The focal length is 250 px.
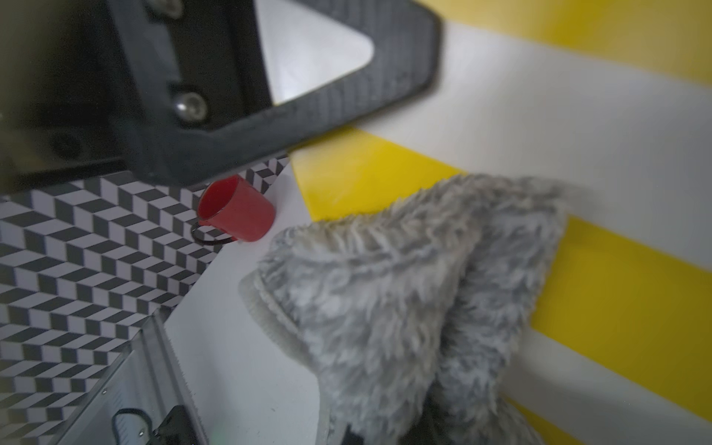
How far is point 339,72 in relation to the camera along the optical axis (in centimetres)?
6.3

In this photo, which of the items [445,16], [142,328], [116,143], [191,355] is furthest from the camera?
[142,328]

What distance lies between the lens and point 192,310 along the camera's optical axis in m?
0.429

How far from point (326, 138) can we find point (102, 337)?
0.582m

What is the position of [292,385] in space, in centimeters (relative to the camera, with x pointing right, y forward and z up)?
(-8.9, 29.4, -17.3)

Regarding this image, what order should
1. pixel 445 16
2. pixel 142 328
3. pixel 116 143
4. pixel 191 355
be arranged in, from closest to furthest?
1. pixel 445 16
2. pixel 116 143
3. pixel 191 355
4. pixel 142 328

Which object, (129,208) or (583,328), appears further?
(129,208)

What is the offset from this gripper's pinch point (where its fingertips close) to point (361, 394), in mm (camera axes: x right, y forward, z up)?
(-2, -37, 14)

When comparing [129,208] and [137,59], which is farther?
[129,208]

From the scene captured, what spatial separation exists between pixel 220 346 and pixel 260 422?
13.0cm

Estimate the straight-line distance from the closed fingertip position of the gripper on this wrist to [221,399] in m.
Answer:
0.338

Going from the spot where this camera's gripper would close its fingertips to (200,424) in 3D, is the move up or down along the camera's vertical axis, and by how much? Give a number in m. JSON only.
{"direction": "down", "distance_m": 0.187}

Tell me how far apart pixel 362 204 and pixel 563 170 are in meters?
0.052

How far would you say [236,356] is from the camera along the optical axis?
34.7 cm

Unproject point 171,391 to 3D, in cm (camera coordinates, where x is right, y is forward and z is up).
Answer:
(-29.1, 36.7, -22.4)

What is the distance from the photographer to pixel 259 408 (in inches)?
11.76

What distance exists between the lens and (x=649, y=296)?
0.203ft

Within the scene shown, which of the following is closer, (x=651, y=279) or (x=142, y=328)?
(x=651, y=279)

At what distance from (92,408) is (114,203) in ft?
1.080

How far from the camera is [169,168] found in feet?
0.240

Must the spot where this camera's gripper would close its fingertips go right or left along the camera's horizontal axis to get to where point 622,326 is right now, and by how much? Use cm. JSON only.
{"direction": "right", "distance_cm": 6.8}

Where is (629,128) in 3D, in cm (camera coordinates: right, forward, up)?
(5.5, 5.2, 2.0)

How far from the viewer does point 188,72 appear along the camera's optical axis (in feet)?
0.202

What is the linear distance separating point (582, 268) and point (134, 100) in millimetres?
125

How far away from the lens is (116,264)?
0.399 meters

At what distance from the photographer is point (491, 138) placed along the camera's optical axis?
0.201 feet
